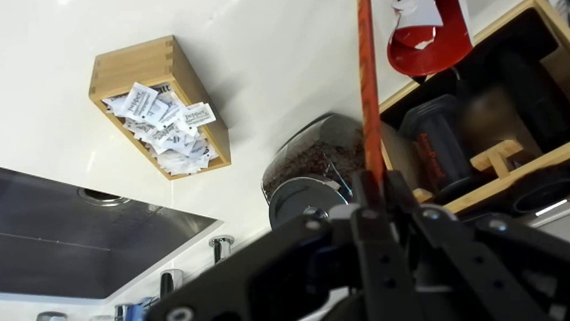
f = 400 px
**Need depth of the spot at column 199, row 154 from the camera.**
The spot at column 199, row 154 has a depth from the camera of 19.8 inches.

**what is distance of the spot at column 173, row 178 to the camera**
From the lens, the spot at column 173, row 178 is about 21.6 inches away.

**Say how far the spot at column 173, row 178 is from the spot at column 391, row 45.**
The spot at column 391, row 45 lies at a distance from the spot at column 173, row 178 of about 13.2 inches.

